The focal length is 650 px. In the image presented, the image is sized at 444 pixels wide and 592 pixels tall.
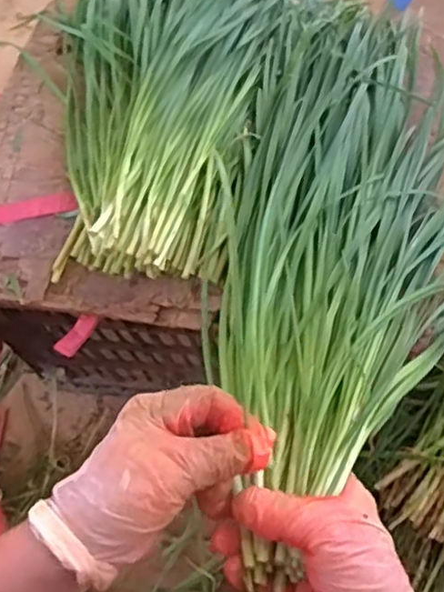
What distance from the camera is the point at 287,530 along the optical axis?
39.5 cm

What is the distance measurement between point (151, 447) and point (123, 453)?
15 mm

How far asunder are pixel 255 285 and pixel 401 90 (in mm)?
283

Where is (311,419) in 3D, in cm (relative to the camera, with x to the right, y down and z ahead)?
(6.1, 8.1, 44.2)

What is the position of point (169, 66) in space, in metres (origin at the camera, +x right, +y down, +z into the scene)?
(-0.051, -0.221, 0.609)

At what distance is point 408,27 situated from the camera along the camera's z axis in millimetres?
678

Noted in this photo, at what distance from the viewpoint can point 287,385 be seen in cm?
46.3

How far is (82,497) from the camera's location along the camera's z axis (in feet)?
1.228

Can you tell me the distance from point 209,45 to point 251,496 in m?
0.433

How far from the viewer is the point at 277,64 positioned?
63.7cm

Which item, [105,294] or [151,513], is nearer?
[151,513]

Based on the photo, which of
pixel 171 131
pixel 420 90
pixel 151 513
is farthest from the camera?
pixel 420 90

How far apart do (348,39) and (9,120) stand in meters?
0.374

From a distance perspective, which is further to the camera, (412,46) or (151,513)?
(412,46)

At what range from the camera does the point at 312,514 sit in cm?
39.3

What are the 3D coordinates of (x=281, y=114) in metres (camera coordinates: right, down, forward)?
(0.058, -0.177, 0.610)

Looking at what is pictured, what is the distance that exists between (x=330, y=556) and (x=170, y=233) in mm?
280

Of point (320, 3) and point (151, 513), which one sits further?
point (320, 3)

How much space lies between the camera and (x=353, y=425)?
17.30 inches

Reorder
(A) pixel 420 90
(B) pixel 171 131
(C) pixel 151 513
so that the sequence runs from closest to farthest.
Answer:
(C) pixel 151 513, (B) pixel 171 131, (A) pixel 420 90

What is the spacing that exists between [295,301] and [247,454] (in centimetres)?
14.0

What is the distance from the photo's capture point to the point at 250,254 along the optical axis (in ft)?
1.772

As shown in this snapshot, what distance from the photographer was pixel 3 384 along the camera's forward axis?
89.3 cm
